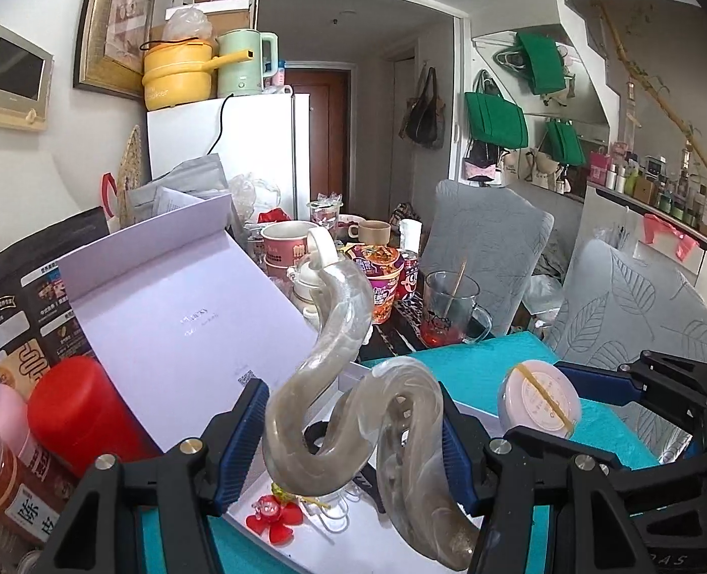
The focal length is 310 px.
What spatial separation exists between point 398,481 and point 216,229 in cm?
35.8

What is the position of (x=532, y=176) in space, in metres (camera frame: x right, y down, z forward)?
(1.383, -0.869, 1.995)

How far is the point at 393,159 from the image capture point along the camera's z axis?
2.90 m

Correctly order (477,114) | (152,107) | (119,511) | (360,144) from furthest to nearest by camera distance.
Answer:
(360,144) → (477,114) → (152,107) → (119,511)

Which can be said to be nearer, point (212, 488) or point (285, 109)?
point (212, 488)

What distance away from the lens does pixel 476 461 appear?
69mm

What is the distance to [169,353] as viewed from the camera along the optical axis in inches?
9.81

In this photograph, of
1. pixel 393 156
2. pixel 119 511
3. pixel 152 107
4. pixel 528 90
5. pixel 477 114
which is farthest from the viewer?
pixel 393 156

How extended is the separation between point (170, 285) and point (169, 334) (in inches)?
2.29

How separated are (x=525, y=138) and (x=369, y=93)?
2.10 m

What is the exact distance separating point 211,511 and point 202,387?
0.22 metres

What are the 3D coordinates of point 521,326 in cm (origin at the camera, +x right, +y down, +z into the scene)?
(96.9, 21.3, 158.6)

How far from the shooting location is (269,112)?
80.4 centimetres

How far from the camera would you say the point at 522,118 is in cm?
155.8

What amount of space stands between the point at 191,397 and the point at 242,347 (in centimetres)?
7.6

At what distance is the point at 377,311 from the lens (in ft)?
1.71

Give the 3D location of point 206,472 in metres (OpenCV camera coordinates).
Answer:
(-0.038, 0.048, 0.064)

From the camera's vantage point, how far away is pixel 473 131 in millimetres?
1594

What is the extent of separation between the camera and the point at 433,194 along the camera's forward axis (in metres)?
2.15

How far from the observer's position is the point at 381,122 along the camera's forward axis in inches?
116.68

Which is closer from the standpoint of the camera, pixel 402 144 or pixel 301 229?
pixel 301 229

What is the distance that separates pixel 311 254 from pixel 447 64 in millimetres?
1980

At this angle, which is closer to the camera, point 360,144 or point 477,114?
point 477,114
